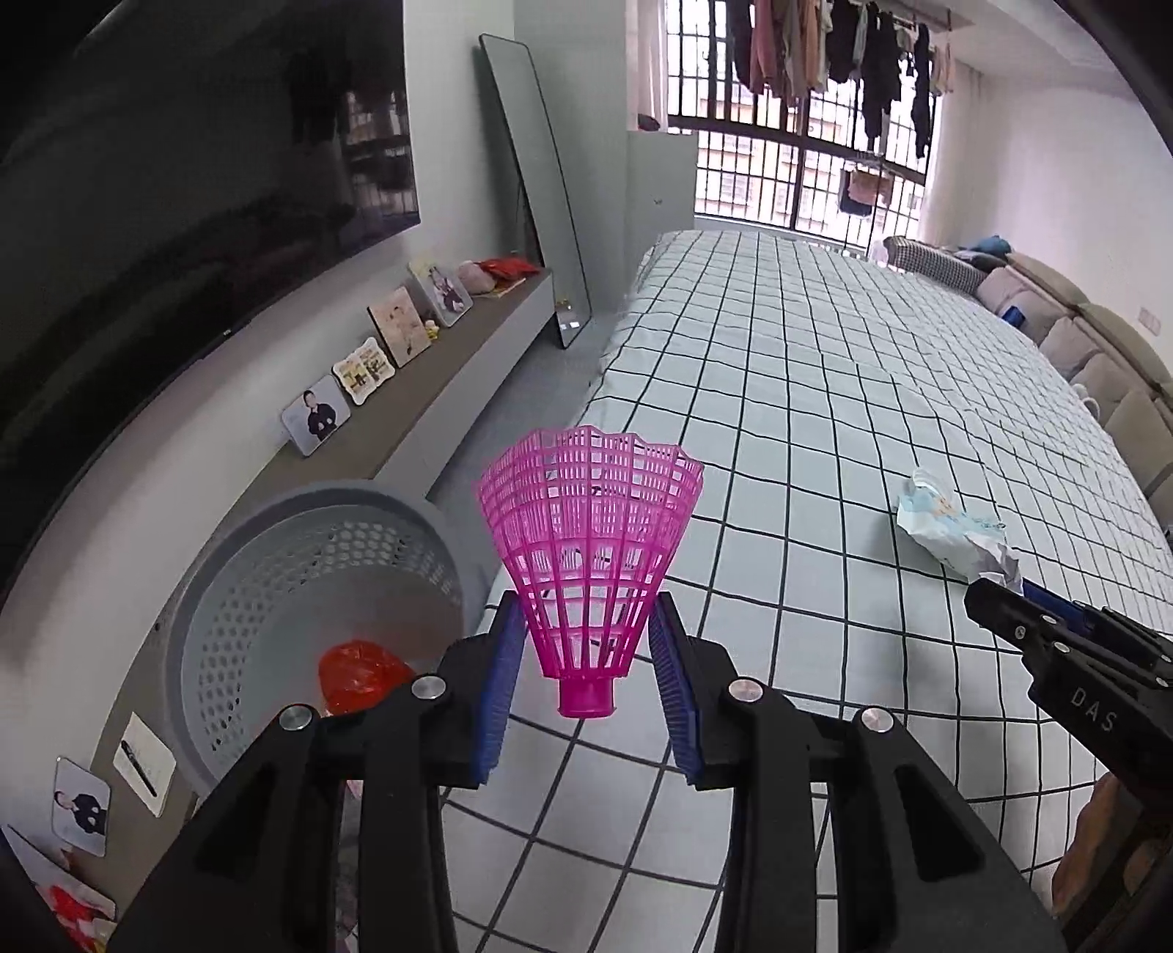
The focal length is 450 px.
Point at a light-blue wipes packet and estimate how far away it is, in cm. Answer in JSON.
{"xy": [945, 528], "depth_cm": 19.9}
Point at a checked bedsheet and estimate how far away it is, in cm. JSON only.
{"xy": [806, 409], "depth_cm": 33.5}
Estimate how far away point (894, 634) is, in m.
0.191
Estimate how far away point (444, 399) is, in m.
1.058
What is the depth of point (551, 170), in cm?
163.4
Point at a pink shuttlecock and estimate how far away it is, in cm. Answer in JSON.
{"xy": [589, 563], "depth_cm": 10.1}
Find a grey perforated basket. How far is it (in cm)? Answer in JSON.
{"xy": [242, 587], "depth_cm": 29.1}
